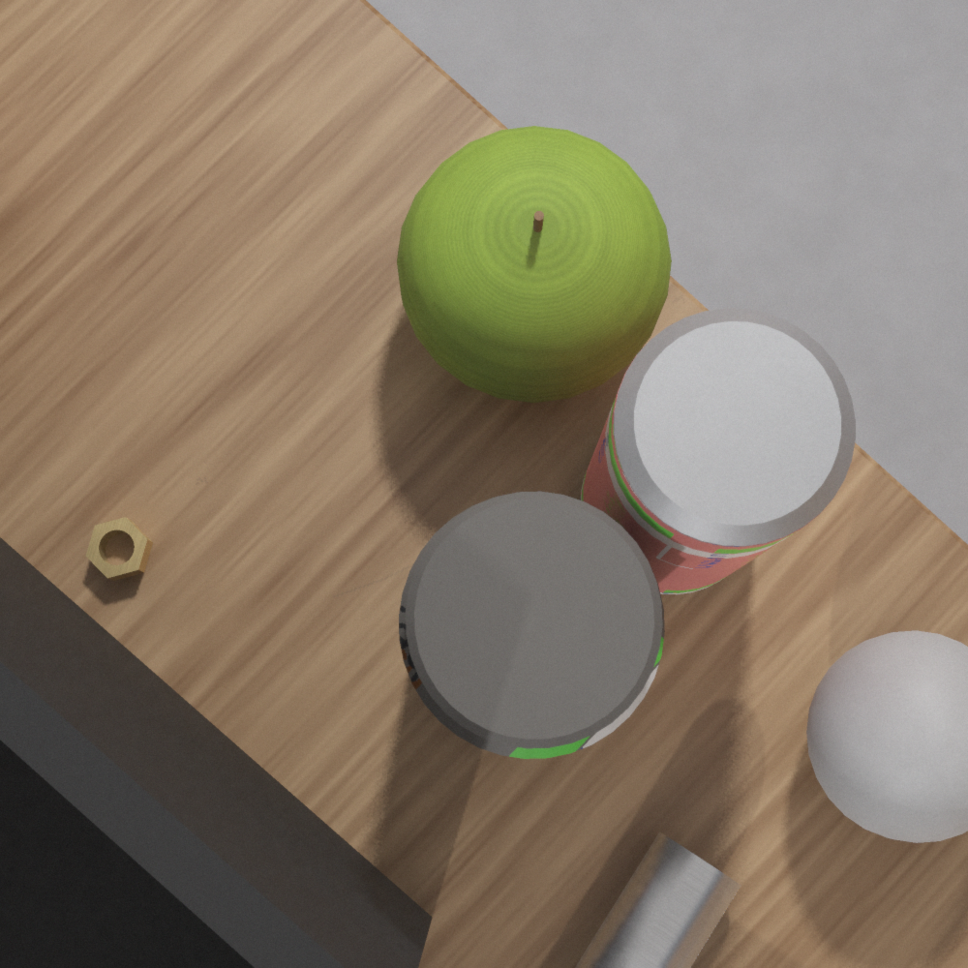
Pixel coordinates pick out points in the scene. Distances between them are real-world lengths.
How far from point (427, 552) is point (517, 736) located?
1.75 inches

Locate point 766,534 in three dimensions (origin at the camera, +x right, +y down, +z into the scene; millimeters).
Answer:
(61, 11, 353)

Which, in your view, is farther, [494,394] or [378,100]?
[378,100]

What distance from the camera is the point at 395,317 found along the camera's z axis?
49.5 cm

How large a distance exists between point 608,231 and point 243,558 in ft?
0.48

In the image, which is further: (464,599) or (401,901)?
(401,901)

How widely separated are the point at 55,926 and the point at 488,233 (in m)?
0.23

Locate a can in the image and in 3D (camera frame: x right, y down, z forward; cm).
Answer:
(721,443), at (5.1, -0.9, 35.3)

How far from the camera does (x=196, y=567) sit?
19.05 inches

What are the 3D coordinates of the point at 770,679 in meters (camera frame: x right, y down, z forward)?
(0.084, 0.057, 0.479)

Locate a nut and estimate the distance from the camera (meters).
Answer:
[102,541], 0.479 meters

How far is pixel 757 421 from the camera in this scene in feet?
1.16

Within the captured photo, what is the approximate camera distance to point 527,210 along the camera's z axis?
1.401ft

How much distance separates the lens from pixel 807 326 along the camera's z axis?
4.180 feet

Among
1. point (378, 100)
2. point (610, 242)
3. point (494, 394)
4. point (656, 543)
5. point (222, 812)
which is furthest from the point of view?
point (378, 100)

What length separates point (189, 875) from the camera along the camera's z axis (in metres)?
0.30

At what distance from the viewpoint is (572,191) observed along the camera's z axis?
1.409 ft

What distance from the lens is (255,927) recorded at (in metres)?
0.30

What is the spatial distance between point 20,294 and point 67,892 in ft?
0.58
